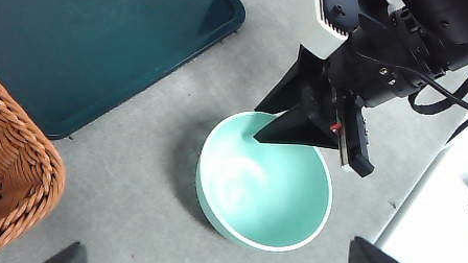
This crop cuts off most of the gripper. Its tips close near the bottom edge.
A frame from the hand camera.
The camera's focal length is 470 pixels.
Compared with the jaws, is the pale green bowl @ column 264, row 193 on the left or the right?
Right.
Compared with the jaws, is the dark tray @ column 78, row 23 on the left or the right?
Left.
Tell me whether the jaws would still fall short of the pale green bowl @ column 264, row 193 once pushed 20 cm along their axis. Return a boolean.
True
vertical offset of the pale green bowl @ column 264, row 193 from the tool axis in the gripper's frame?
Down 13.3 cm.
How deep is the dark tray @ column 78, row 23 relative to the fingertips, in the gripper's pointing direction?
About 34.5 cm.
